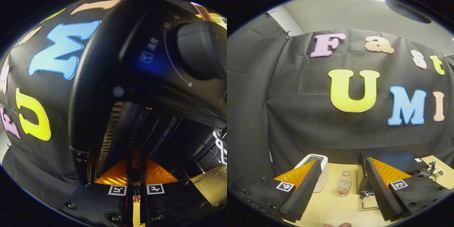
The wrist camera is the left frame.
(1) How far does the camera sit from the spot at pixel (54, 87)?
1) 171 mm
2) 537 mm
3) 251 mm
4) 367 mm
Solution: 4
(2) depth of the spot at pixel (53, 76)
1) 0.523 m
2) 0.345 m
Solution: 2
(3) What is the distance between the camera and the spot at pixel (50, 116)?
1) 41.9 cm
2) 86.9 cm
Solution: 1
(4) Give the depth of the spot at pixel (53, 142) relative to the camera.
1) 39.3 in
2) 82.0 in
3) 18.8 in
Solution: 3
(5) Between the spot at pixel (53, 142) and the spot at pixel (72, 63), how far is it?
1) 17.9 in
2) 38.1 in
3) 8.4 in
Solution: 1
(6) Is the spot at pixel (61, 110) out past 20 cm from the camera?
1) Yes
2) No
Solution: 1
